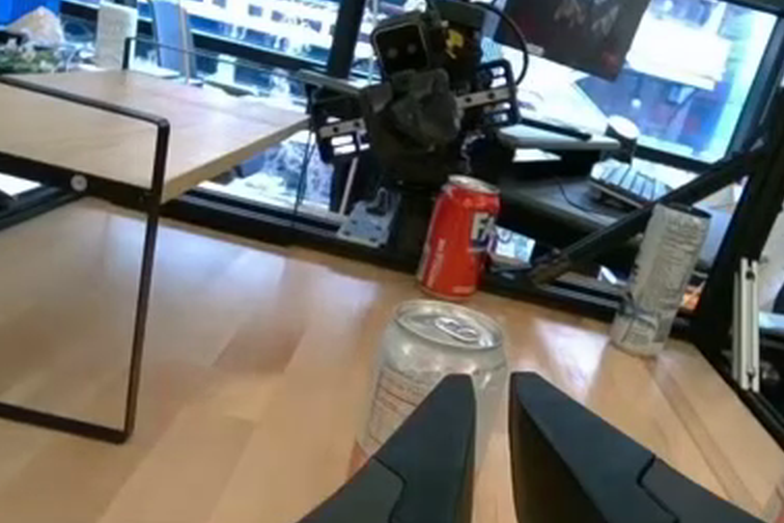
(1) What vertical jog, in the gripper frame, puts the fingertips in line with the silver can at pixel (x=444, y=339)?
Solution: 7.3 centimetres down
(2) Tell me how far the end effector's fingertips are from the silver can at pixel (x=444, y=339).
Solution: 19.5 centimetres
